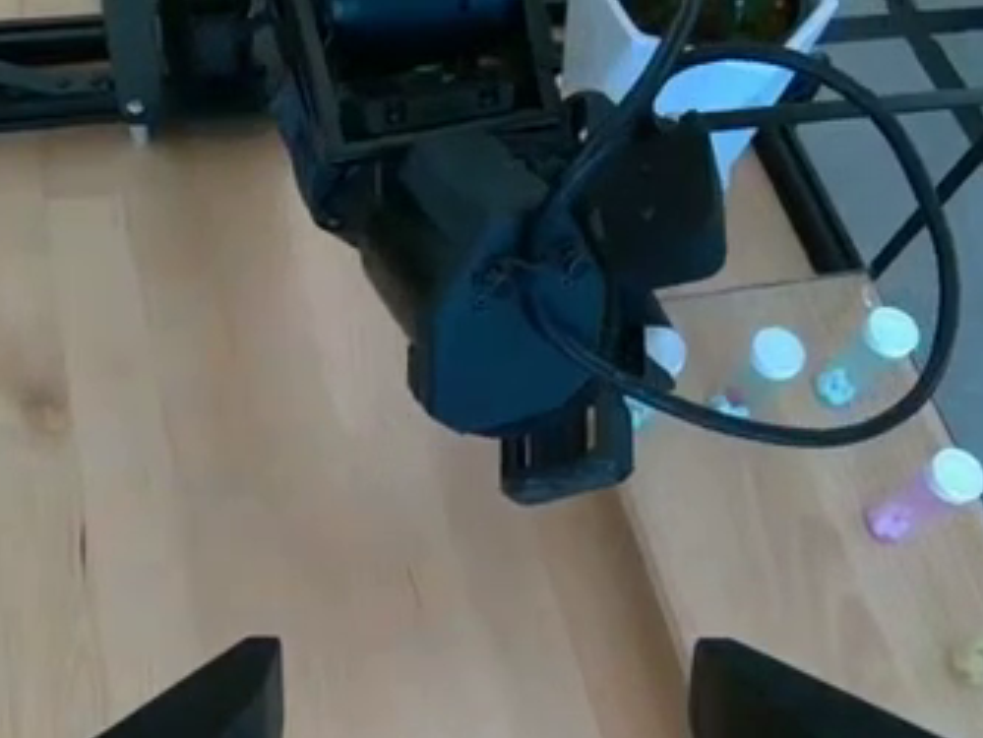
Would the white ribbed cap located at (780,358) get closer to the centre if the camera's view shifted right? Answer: yes
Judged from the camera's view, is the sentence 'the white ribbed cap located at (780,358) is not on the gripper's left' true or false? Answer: true
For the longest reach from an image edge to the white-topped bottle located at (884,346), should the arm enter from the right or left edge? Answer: left
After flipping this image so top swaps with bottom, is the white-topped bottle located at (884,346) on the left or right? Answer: right
